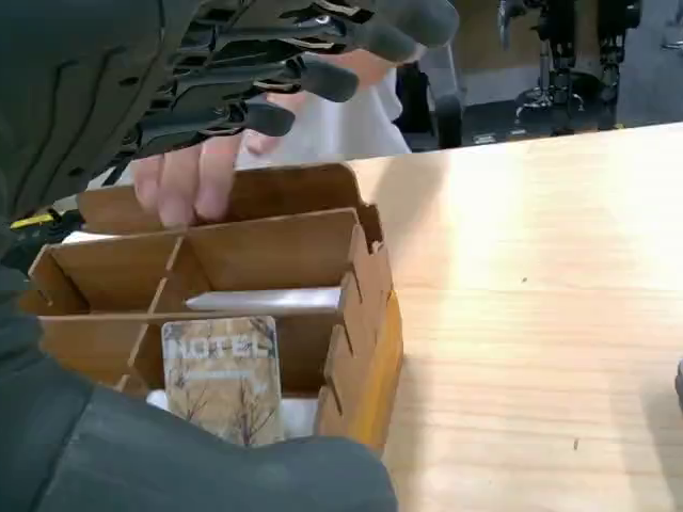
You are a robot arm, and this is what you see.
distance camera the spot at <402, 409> approx. 25.5 cm
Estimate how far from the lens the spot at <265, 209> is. approx. 24.2 cm
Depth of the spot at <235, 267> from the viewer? approx. 23.9 cm
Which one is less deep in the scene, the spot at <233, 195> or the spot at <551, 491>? the spot at <551, 491>
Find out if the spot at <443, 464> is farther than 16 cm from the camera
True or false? true
